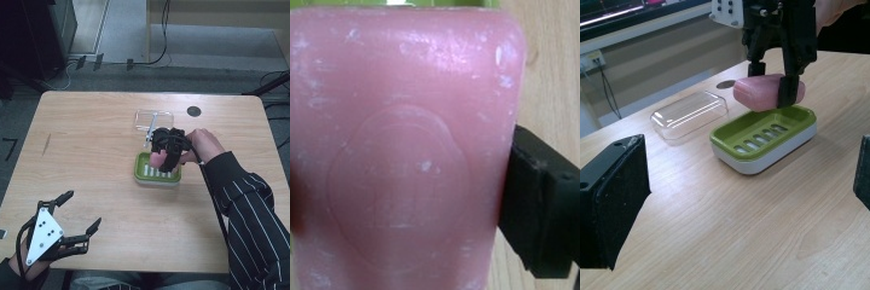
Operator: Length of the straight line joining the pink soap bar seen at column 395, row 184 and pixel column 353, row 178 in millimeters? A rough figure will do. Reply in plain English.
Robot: Going straight from the pink soap bar seen at column 395, row 184 to pixel column 353, row 178 covers 8 mm.
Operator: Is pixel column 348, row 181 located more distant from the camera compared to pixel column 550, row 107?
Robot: no
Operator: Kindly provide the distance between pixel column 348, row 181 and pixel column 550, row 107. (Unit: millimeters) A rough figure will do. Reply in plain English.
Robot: Taking depth into account, pixel column 348, row 181 and pixel column 550, row 107 are 143 mm apart.
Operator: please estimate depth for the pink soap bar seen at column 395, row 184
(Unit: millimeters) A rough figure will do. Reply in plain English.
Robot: The pink soap bar seen at column 395, row 184 has a depth from the camera of 69 mm.
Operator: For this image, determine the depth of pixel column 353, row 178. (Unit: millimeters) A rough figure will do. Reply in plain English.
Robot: Along the camera's viewing axis, pixel column 353, row 178 is 68 mm out.
